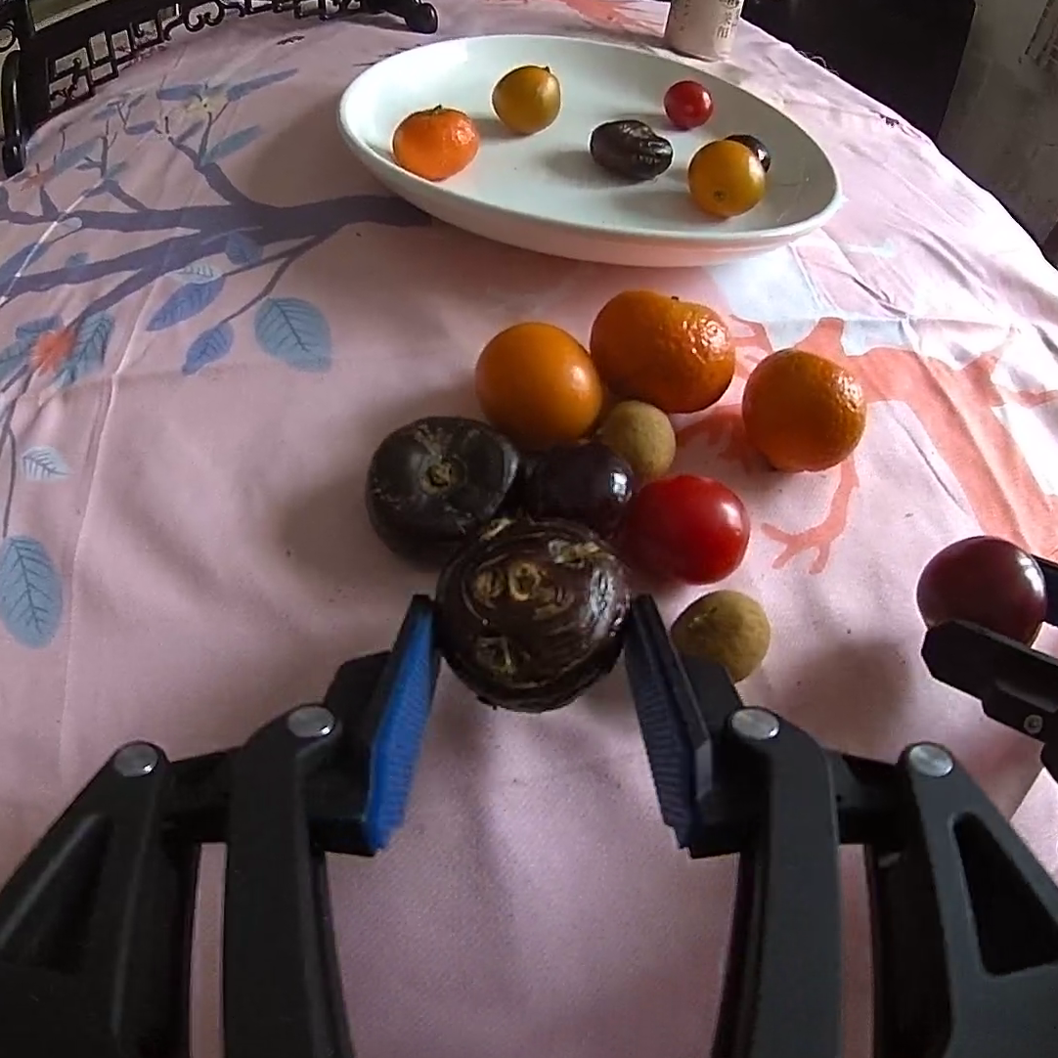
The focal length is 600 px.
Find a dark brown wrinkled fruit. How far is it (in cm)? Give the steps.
Location: (532, 601)
Edge pixels: (436, 612), (625, 619)
Apparent size = sqrt((625 - 436)**2 + (619 - 612)**2) = 189 px
Real size ~ 3.7 cm
Distance = focal length * real size / apparent size = 600 * 3.7 / 189 = 11.7 cm
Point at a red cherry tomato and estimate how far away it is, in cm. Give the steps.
Location: (684, 530)
Edge pixels: (676, 580), (696, 476)
Apparent size = sqrt((696 - 676)**2 + (580 - 476)**2) = 106 px
Real size ~ 2.7 cm
Distance = focal length * real size / apparent size = 600 * 2.7 / 106 = 15.3 cm
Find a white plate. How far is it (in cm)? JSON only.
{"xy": [538, 191], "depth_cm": 25.6}
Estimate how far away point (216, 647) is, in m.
0.135
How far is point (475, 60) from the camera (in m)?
0.318
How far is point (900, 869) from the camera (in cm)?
5.3
